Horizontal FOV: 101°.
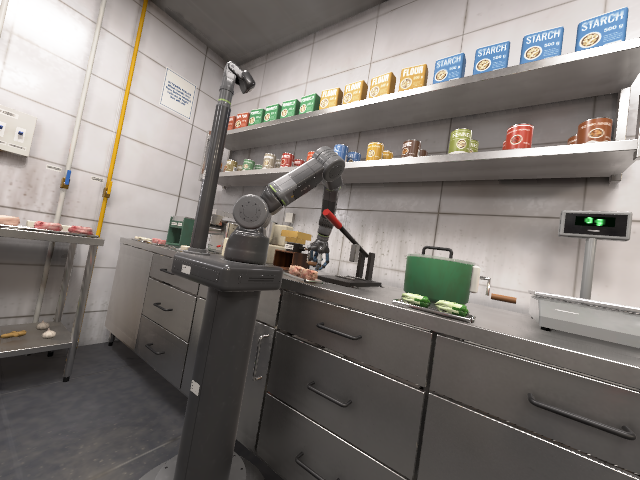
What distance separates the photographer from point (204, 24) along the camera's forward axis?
214.1 centimetres

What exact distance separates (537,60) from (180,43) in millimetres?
2513

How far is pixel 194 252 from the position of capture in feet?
2.937

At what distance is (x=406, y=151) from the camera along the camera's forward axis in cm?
125.9

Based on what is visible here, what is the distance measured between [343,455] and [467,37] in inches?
76.91

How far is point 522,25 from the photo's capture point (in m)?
1.259

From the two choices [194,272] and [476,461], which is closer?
[476,461]

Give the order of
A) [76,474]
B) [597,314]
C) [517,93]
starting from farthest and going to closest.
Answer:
[517,93], [76,474], [597,314]

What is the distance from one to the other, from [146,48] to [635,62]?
2.775 metres

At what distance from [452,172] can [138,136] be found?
2.214 meters

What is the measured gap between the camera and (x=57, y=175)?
1.686m

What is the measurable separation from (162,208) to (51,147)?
73.8 cm

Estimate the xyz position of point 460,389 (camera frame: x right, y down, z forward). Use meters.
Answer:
(0.343, 0.365, 0.644)

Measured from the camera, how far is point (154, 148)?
2120mm

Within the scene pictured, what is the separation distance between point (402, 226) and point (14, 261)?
90.28 inches

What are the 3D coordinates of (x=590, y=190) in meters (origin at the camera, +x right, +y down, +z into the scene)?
(1.076, -0.197, 1.049)

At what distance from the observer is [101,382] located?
149.0 cm

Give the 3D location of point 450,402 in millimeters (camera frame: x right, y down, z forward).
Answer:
(323, 402, 652)

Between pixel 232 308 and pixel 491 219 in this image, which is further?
pixel 491 219

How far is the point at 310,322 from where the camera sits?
91.6 cm

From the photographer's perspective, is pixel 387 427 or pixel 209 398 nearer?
pixel 387 427

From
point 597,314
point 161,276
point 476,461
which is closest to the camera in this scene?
point 476,461

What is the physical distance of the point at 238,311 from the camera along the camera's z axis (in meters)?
0.811
